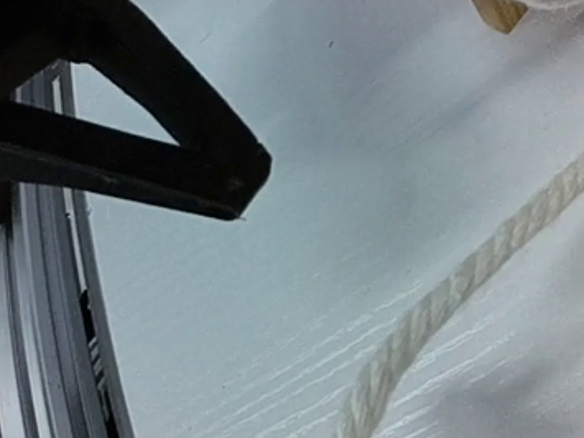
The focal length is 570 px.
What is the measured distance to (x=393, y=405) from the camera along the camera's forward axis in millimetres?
140

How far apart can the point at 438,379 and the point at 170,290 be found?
0.10 metres

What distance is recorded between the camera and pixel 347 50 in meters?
0.18

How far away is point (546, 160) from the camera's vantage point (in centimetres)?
13.5

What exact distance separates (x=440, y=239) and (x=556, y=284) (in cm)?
3.4

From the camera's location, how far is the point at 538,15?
148 mm

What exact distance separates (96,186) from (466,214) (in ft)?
0.31

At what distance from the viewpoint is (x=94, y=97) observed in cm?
26.6

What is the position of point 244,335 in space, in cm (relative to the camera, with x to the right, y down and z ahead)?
(-1.5, 3.6, 17.3)

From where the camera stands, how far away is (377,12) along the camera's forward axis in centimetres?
18.1

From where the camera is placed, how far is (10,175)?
0.326 ft

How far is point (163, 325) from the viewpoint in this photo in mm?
193

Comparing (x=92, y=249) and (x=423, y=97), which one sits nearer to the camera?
(x=423, y=97)

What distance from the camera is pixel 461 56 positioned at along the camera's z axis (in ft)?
0.52

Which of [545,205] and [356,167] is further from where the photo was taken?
[356,167]

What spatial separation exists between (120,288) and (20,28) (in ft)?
0.40

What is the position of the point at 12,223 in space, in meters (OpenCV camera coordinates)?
(-0.138, 0.003, 0.257)

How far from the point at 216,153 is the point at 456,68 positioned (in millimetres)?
87

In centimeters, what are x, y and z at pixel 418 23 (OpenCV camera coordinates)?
(4.1, -6.2, 17.1)

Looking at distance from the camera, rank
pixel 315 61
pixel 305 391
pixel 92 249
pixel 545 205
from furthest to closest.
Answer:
pixel 92 249
pixel 315 61
pixel 305 391
pixel 545 205

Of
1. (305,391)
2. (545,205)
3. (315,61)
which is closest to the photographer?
(545,205)

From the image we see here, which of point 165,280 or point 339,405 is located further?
point 165,280

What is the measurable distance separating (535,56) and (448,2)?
3.7 centimetres
